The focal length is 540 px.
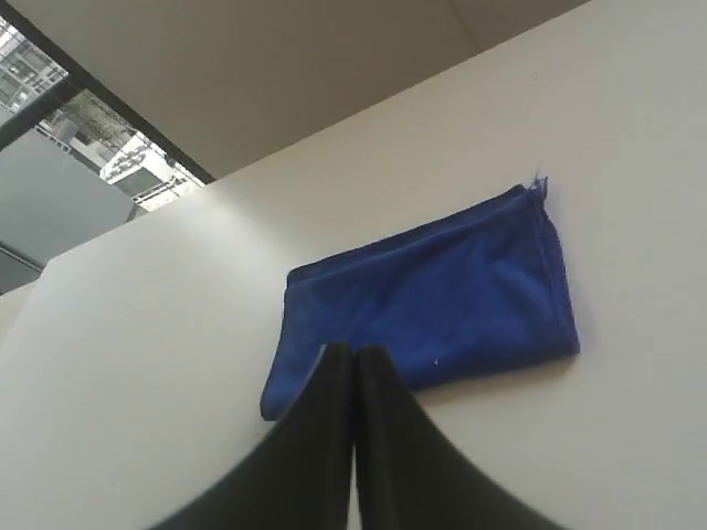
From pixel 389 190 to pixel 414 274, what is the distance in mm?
148

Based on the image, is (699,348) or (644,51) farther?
(644,51)

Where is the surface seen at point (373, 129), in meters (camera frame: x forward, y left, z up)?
(0.717, -0.029, 0.147)

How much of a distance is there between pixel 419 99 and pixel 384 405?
640mm

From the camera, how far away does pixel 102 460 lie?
684 millimetres

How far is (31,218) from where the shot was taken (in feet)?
9.426

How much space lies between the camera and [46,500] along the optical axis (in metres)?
0.713

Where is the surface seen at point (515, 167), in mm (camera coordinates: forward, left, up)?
(520, -155, 70)

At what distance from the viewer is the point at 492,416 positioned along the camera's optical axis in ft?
1.299

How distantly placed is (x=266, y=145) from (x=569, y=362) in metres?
0.979

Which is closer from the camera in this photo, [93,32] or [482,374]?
[482,374]

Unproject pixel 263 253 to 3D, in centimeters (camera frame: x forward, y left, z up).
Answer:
(71.8, 11.7, -1.6)

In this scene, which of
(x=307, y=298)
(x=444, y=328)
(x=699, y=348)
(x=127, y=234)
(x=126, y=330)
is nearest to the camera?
(x=699, y=348)

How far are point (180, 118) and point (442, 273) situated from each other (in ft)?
3.121

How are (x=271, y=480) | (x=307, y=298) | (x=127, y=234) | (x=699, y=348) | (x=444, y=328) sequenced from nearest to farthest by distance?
(x=271, y=480) < (x=699, y=348) < (x=444, y=328) < (x=307, y=298) < (x=127, y=234)

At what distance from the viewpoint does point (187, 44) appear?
1.061 m

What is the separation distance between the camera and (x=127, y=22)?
41.61 inches

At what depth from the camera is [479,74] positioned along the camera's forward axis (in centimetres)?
63.9

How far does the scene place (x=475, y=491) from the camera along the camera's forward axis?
0.219ft

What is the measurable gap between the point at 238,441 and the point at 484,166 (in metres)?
0.371

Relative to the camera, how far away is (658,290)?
0.372 m

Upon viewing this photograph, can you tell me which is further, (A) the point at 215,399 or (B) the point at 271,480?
(A) the point at 215,399

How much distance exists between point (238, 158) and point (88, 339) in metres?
0.565
